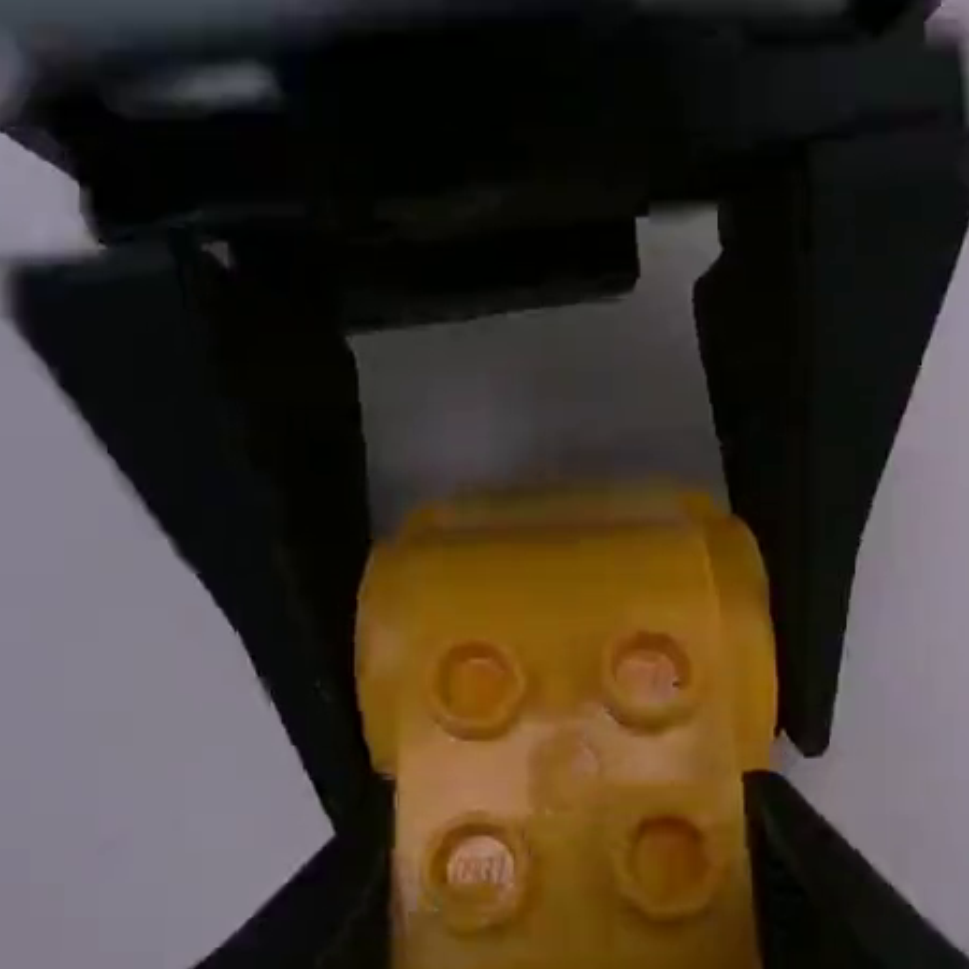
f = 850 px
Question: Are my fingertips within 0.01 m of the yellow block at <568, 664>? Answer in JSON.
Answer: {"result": false}

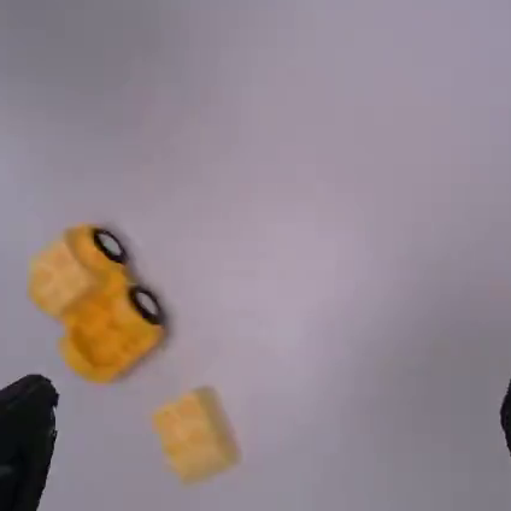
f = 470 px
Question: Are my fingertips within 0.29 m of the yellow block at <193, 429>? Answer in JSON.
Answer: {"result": true}

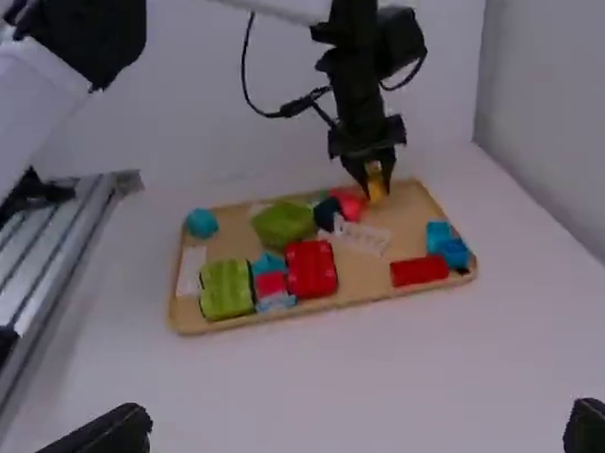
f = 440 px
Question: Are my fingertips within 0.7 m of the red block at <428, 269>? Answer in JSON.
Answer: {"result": true}

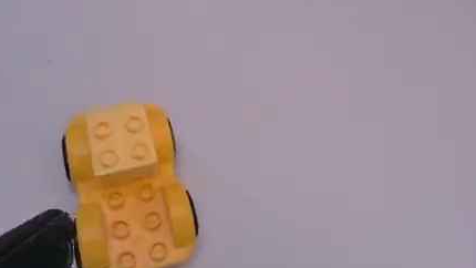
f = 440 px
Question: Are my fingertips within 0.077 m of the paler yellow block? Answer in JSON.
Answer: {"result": false}

